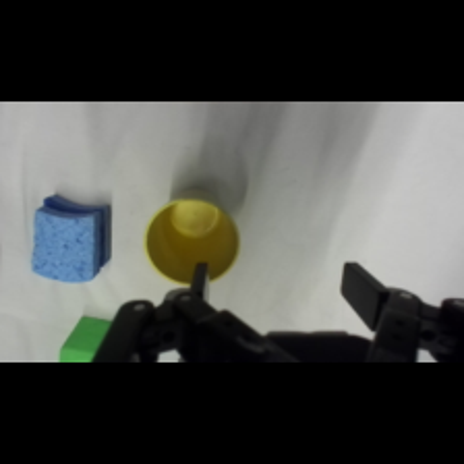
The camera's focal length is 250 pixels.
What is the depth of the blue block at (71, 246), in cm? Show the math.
Actual size ~ 7.9 cm
Edges: (70, 280), (74, 202)
Size in the image = sqrt((74 - 70)**2 + (280 - 202)**2) = 78 px
Depth = focal length * actual size / size in the image = 250 * 7.9 / 78 = 25.3 cm
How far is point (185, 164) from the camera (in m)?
0.26
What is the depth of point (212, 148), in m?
0.25
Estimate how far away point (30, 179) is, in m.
0.25
